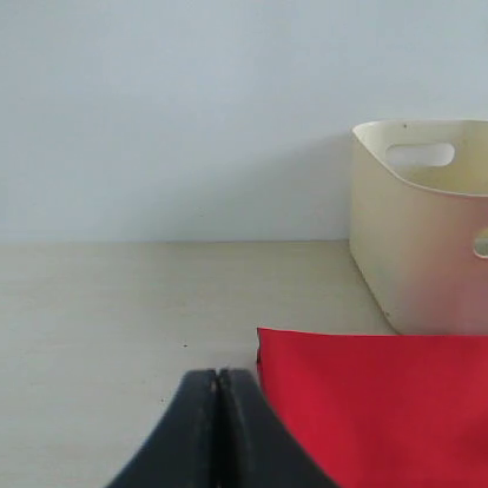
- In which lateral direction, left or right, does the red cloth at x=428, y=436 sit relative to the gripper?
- right
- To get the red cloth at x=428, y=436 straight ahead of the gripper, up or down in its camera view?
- down
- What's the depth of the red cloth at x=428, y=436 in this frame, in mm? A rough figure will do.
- 389 millimetres
